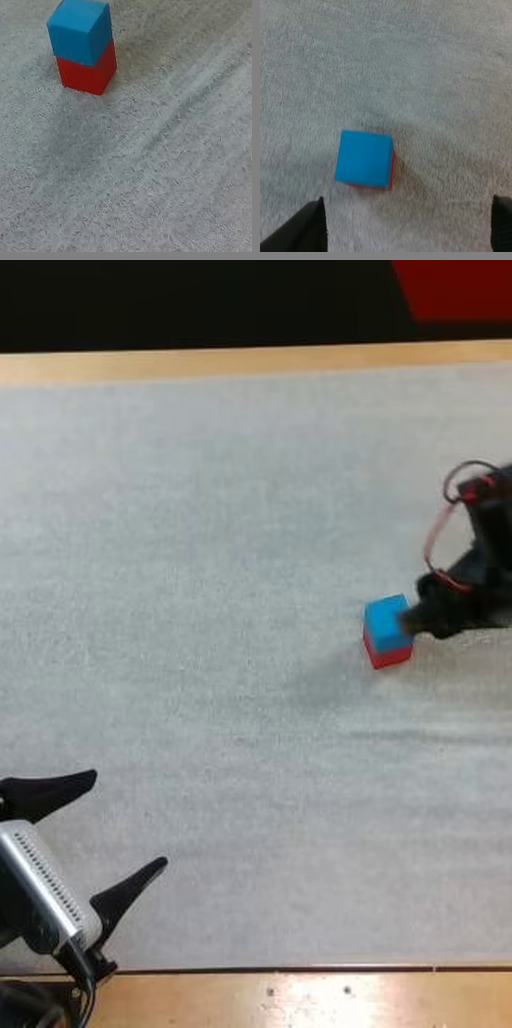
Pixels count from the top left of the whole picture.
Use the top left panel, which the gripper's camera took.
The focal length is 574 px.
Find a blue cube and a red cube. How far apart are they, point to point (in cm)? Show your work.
Blue cube: at (79, 28), depth ≈ 46.6 cm
Red cube: at (88, 68), depth ≈ 49.6 cm
Difference across the image ≈ 3.1 cm
Depth difference = 49.6 - 46.6 = 3.0 cm
Distance = √(difference across the image² + depth difference²) = √(3.1² + 3.0²) = 4.3 cm
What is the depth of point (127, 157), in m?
0.474
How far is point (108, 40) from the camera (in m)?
0.506
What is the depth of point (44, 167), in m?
0.474
